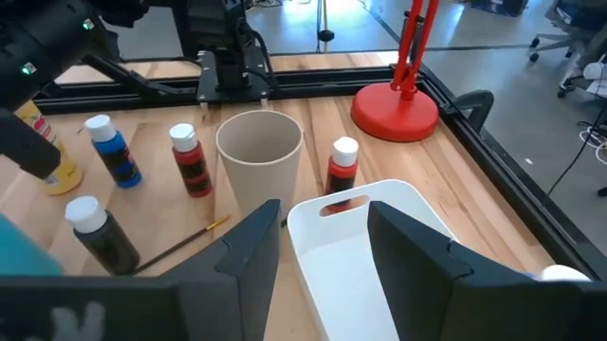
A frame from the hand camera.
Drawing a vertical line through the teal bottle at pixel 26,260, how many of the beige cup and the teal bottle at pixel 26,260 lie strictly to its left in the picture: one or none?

none

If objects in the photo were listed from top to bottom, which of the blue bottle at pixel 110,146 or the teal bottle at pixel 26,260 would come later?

the teal bottle

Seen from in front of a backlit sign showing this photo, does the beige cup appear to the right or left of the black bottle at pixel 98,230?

right

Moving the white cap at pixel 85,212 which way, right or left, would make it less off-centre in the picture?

right

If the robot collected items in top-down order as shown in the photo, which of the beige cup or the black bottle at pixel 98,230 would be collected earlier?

the beige cup

